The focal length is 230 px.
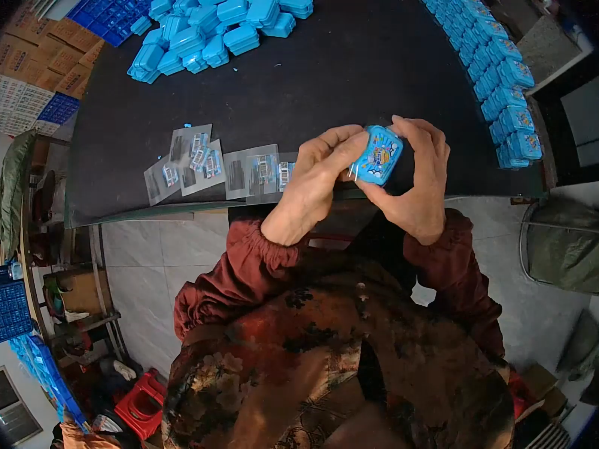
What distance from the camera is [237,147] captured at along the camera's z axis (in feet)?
1.07

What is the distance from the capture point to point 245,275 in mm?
255

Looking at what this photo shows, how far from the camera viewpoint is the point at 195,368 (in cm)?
15.6

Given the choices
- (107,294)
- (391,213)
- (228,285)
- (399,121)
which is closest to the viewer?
(399,121)

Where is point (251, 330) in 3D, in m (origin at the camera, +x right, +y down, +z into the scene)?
(-0.047, 0.105, 0.207)

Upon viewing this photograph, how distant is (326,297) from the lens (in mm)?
246

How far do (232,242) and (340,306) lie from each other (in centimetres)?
14.4

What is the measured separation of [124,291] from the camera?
119.3cm

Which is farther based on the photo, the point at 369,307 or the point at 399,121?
the point at 369,307

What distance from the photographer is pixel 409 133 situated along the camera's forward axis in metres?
0.18

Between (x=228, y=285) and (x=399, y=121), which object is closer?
(x=399, y=121)

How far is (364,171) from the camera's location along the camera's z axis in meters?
0.22

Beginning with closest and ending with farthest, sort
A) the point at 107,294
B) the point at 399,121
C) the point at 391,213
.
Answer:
the point at 399,121
the point at 391,213
the point at 107,294

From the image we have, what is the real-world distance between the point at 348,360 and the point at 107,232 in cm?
172.6

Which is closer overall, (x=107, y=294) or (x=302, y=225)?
(x=302, y=225)

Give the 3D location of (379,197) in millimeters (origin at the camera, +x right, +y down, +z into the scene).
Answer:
(83, -28, 226)

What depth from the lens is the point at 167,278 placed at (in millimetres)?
1132

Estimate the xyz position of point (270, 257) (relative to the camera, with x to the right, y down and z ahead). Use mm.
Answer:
(-32, 37, 251)

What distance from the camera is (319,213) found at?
23.9 centimetres

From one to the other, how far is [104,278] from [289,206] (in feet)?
5.92

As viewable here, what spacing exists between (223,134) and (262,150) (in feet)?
0.25

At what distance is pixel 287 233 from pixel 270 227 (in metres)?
0.02

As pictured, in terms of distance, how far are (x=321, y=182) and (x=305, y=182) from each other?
0.049 ft
